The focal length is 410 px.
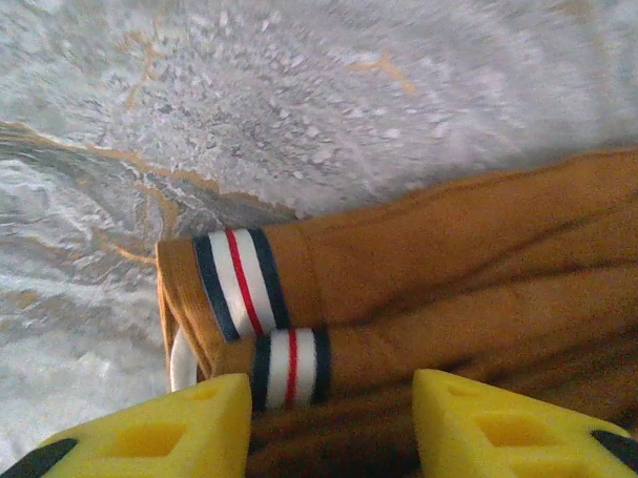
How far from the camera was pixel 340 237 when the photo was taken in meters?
0.114

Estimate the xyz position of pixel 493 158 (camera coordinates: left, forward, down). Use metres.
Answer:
(-0.056, 0.132, -0.026)

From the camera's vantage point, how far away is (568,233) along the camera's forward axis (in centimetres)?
12.7

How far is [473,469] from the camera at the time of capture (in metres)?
0.057

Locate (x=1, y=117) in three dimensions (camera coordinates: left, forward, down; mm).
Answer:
(84, 109, -32)

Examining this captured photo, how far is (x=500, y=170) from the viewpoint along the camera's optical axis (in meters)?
0.134

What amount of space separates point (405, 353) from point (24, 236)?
111 mm

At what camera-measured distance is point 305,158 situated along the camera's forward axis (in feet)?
0.405

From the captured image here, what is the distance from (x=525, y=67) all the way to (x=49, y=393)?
0.594 feet

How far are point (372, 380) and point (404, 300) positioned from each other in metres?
0.025

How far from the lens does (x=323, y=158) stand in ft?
0.408

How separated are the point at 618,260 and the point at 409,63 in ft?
0.300

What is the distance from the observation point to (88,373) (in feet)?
0.428

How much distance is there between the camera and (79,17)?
0.346 feet

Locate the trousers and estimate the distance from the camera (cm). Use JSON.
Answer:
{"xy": [454, 250], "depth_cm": 12.0}
